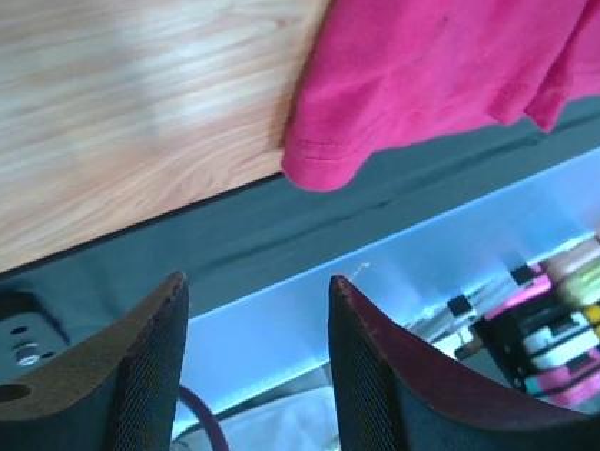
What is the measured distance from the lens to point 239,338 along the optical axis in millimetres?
409

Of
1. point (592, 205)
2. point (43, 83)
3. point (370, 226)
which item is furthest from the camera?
point (592, 205)

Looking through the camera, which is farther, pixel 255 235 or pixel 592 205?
pixel 592 205

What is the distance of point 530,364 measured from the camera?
12.939 ft

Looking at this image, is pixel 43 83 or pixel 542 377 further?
pixel 542 377

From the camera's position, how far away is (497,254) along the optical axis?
0.60m

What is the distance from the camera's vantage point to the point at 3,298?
197 mm

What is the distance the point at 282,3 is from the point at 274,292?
8.99 inches

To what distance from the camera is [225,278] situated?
283 millimetres

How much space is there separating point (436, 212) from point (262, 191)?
0.17 meters

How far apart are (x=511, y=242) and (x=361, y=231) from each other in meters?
0.33

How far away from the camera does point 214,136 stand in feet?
0.57

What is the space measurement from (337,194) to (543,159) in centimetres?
17.3

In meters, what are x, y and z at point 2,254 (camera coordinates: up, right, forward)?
(-0.009, -0.097, 0.176)

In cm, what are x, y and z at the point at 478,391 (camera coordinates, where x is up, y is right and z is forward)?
(-2.3, 2.5, 7.9)

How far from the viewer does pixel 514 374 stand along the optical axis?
13.489ft

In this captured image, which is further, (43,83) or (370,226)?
(370,226)

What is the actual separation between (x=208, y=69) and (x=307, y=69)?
34mm

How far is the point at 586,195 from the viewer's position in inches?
21.63

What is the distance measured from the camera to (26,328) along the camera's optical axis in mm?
220

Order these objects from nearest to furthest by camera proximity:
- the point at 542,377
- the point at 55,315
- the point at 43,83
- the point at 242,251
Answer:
1. the point at 43,83
2. the point at 55,315
3. the point at 242,251
4. the point at 542,377

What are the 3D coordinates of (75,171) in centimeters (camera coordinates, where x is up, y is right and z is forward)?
(1.6, -6.5, 15.6)

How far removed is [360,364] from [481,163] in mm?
236
